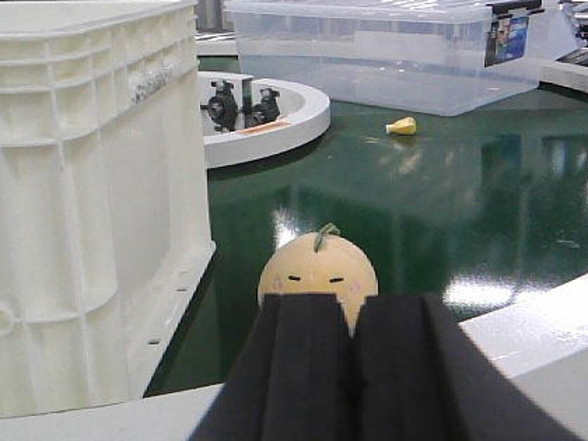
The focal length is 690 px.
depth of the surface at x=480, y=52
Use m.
1.005 metres
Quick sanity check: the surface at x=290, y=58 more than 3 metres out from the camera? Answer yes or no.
no
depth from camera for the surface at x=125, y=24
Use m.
0.390 metres
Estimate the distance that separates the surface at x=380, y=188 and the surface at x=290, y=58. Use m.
0.536 metres
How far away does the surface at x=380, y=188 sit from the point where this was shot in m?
0.751 metres
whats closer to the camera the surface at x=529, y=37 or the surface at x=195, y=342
the surface at x=195, y=342
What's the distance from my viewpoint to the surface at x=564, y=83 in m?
1.111 metres
